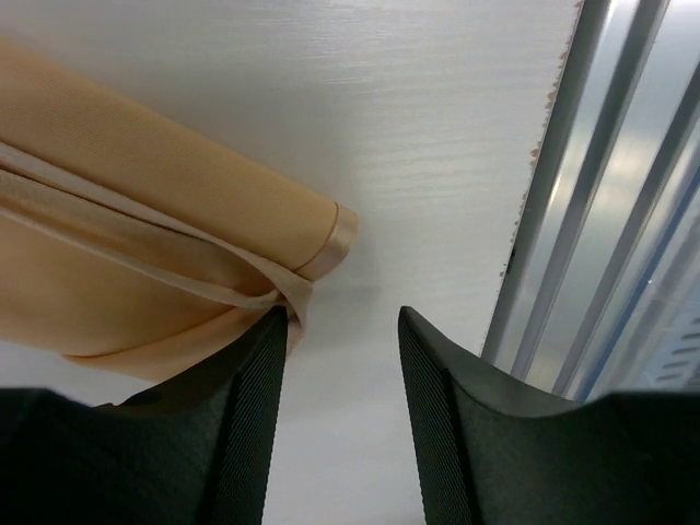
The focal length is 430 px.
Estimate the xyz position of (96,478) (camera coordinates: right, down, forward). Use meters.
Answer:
(-0.026, 0.022, 0.043)

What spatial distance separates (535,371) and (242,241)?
6.59 inches

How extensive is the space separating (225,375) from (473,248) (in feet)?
0.361

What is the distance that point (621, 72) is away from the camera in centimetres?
13.5

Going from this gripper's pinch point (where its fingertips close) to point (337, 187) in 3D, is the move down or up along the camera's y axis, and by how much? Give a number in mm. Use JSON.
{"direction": "up", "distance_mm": 43}

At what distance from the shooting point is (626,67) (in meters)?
0.134

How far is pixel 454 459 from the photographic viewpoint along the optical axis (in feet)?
0.258

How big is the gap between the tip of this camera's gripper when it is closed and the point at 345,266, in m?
0.020

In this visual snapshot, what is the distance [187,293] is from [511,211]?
117mm

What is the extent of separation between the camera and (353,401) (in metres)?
0.204

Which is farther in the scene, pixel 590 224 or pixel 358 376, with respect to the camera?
pixel 358 376

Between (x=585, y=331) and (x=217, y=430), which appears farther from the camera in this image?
(x=585, y=331)

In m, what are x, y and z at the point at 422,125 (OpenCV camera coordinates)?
(0.022, -0.043, 0.133)

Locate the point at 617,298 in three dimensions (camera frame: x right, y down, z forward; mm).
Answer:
(123, 15, 197)

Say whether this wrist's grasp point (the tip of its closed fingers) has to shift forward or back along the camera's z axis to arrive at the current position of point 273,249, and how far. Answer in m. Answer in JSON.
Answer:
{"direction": "back", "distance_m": 0.019}

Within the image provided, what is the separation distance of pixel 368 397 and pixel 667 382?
0.181 meters

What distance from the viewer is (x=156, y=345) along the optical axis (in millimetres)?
148

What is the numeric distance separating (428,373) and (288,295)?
0.056 m

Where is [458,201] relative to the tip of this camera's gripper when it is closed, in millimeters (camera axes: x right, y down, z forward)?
(41, -40, 2)

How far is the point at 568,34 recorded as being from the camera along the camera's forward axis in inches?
4.93

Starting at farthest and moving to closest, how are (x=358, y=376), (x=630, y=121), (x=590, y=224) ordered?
1. (x=358, y=376)
2. (x=590, y=224)
3. (x=630, y=121)

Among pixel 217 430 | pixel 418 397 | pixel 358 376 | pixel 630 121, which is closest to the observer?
pixel 217 430

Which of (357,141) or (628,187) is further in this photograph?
(628,187)

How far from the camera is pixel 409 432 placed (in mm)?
228

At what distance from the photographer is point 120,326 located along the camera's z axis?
0.141 meters

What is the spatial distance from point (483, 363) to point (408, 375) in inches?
1.64

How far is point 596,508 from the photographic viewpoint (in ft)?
0.134
